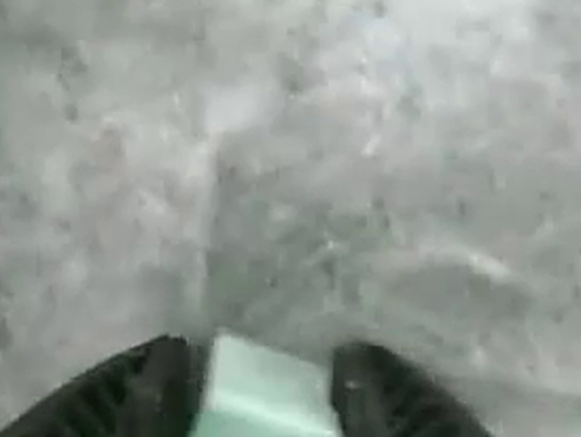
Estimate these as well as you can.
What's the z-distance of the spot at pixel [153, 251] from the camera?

12.0 cm

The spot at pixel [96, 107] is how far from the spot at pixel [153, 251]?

1.9 cm

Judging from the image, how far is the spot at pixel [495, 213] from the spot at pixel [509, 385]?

2.2 cm

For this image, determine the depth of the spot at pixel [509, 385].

11.7 cm

